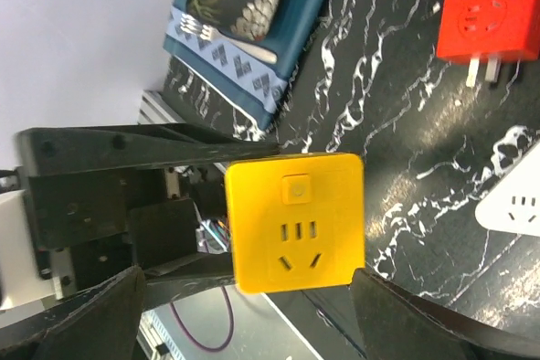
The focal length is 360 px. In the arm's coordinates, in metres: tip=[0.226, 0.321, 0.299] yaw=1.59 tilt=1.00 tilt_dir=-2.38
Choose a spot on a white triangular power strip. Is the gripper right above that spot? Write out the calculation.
White triangular power strip: pixel (514, 206)
Spot straight below the gripper: (267, 262)
Error right in the image: about 0.044 m
Error up in the image: about 0.003 m
Image right, in the arm's axes = (cos(yaw), sin(yaw)) = (cos(1.59), sin(1.59)) = (-0.019, 1.000)
Image up, in the arm's axes = (-sin(yaw), cos(yaw)) = (-1.000, -0.019)
Move = error right * image right + error up * image up = 0.044 * (-0.019, 1.000) + 0.003 * (-1.000, -0.019) = (-0.004, 0.044) m
Goal = tip + move = (0.226, 0.321) + (-0.004, 0.044) = (0.222, 0.365) m
Length of the move = sqrt((-0.004)^2 + 0.044^2) = 0.044 m
Lined up (within 0.02 m)? 0.044 >= 0.02, so no
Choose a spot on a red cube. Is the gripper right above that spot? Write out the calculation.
Red cube: pixel (487, 25)
Spot straight below the gripper: (267, 262)
Error right in the image: about 0.020 m
Error up in the image: about 0.137 m
Image right, in the arm's axes = (cos(yaw), sin(yaw)) = (cos(1.59), sin(1.59)) = (-0.019, 1.000)
Image up, in the arm's axes = (-sin(yaw), cos(yaw)) = (-1.000, -0.019)
Move = error right * image right + error up * image up = 0.020 * (-0.019, 1.000) + 0.137 * (-1.000, -0.019) = (-0.137, 0.017) m
Goal = tip + move = (0.226, 0.321) + (-0.137, 0.017) = (0.089, 0.338) m
Length of the move = sqrt((-0.137)^2 + 0.017^2) = 0.138 m
Lined up (within 0.02 m)? 0.138 >= 0.02, so no
